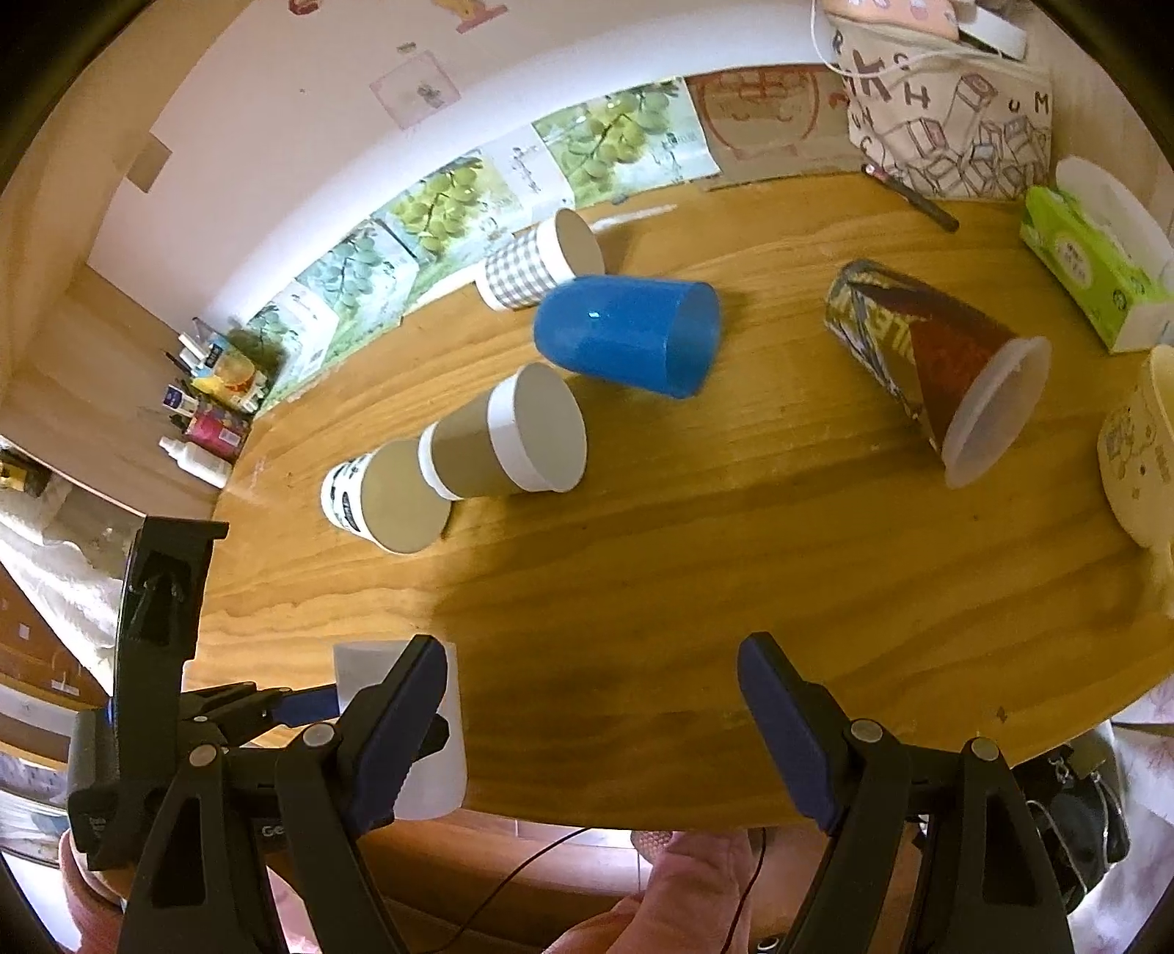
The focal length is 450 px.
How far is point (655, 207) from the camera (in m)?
0.34
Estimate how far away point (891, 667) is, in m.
0.17
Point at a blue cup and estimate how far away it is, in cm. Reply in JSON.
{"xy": [637, 332], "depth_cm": 22.1}
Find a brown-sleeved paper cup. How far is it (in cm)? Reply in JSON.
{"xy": [960, 372], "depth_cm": 13.0}
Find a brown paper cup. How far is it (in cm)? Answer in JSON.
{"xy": [515, 439], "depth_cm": 21.3}
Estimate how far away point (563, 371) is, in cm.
30.0
